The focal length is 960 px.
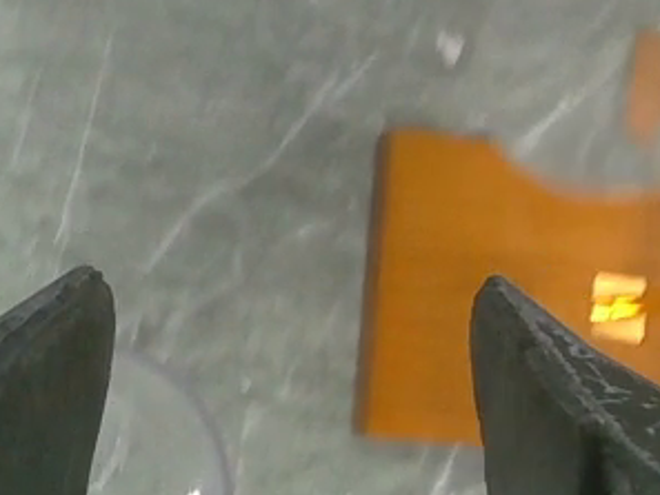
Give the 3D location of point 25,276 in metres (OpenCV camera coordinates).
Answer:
(-0.110, 0.010, 0.350)

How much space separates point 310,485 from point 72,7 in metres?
0.204

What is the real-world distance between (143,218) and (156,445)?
0.083 m

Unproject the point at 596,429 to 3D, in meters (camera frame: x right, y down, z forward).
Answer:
(0.024, 0.016, 0.086)

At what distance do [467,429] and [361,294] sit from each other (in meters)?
0.066

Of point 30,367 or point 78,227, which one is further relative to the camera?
point 78,227

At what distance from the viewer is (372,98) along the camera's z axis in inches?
15.62

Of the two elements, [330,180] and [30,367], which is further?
[330,180]

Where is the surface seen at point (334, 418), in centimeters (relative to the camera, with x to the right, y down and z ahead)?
(0.2, 6.5, 37.8)

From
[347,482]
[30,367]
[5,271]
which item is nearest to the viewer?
[30,367]

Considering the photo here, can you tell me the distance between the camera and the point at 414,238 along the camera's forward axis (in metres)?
0.375

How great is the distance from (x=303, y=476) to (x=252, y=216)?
3.97 inches

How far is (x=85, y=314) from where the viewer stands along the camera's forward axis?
0.422 ft

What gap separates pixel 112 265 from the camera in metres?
0.359

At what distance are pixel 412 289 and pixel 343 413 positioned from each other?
56 millimetres

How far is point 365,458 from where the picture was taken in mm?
380

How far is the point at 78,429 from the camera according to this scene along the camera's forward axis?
12.6cm

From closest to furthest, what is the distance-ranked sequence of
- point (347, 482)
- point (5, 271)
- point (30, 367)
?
point (30, 367)
point (5, 271)
point (347, 482)

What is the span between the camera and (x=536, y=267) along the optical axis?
0.388 m

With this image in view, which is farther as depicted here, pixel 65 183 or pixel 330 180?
pixel 330 180

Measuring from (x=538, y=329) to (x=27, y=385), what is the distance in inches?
2.29

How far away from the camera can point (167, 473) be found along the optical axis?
0.356 m

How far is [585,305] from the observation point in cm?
39.2
